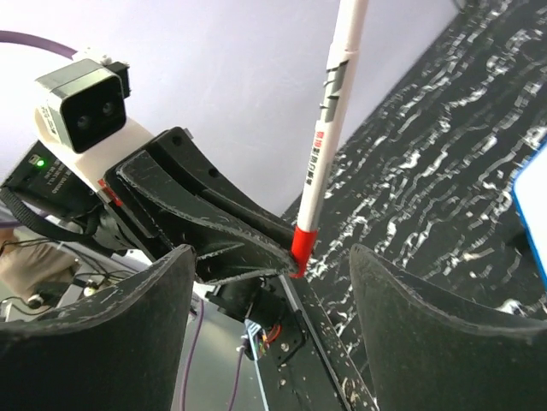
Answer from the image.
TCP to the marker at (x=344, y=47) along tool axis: 3.2 centimeters.
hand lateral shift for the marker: 2.5 centimeters to the right.
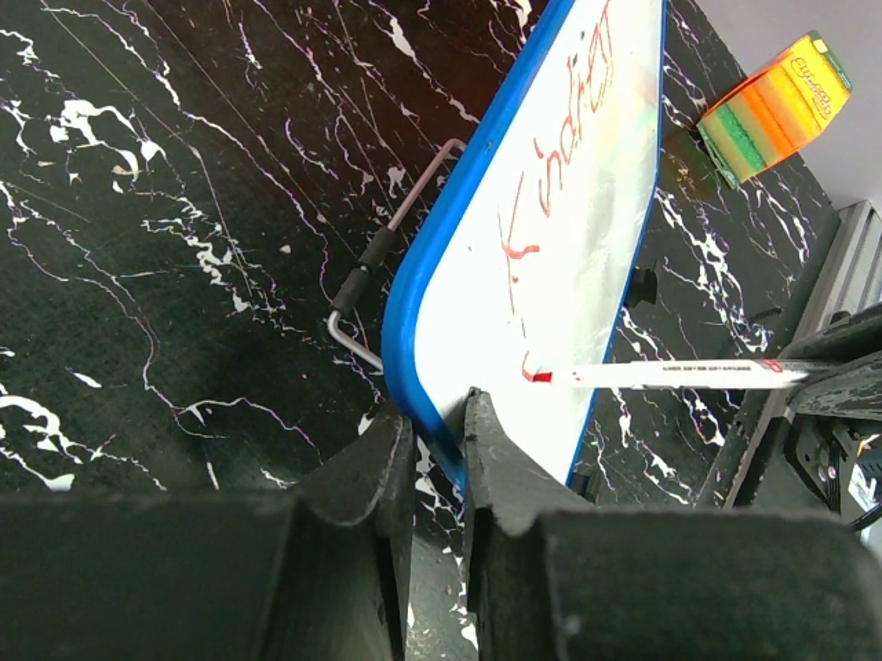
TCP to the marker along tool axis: 2.6 centimeters.
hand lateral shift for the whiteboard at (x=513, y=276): 2.2 centimeters to the right.
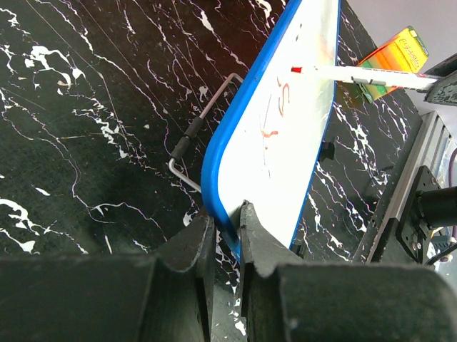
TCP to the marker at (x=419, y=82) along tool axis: 8.0 centimeters.
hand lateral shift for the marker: 12.5 centimeters to the right.
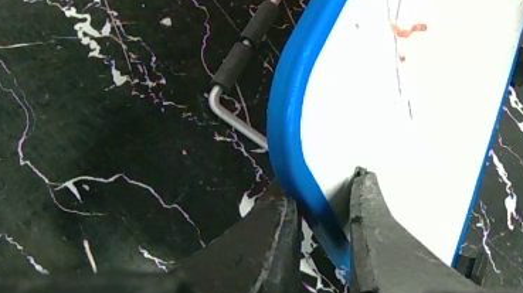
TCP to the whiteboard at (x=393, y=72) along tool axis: 2.5 centimeters.
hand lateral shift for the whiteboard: 2.0 centimeters to the right.
